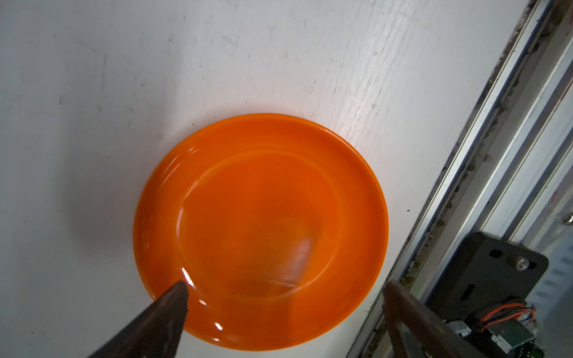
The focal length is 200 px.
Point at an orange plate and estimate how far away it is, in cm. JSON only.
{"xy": [260, 229], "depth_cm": 13.3}
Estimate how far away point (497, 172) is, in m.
0.143
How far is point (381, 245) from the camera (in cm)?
13.1
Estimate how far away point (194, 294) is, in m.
0.135
